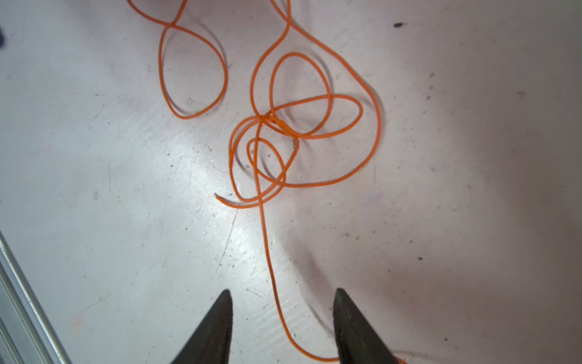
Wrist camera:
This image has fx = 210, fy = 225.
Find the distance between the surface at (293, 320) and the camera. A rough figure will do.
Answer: about 139 millimeters
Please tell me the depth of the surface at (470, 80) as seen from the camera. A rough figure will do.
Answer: about 119 millimeters
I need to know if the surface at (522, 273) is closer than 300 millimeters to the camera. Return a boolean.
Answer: true
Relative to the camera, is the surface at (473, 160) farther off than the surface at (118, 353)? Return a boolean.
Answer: false
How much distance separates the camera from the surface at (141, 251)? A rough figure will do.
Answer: about 152 millimeters
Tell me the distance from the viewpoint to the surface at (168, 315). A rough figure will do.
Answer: about 152 millimeters
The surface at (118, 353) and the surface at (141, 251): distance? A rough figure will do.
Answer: about 80 millimeters
